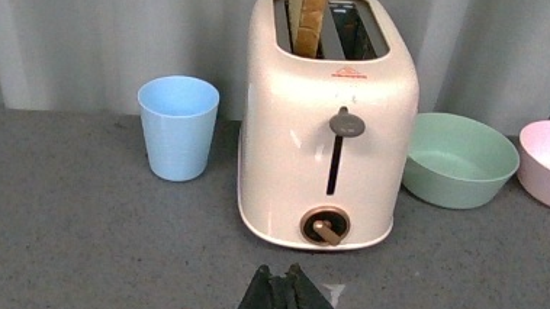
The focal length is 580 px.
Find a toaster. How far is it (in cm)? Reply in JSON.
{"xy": [328, 135], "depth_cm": 42.7}
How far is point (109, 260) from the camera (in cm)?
49.1
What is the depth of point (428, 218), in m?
0.557
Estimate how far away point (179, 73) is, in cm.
65.4
